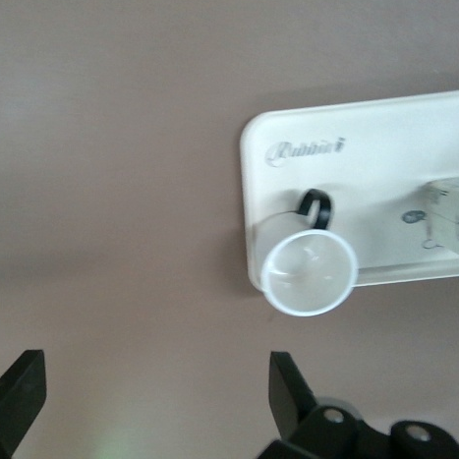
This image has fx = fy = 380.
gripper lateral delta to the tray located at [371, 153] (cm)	right 22
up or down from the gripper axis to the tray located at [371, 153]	up
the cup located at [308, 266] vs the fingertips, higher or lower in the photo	higher
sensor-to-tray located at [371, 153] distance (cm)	43
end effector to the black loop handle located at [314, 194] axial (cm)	24
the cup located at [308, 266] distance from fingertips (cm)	35
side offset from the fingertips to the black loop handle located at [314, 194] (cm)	right 15
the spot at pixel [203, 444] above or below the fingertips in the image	below
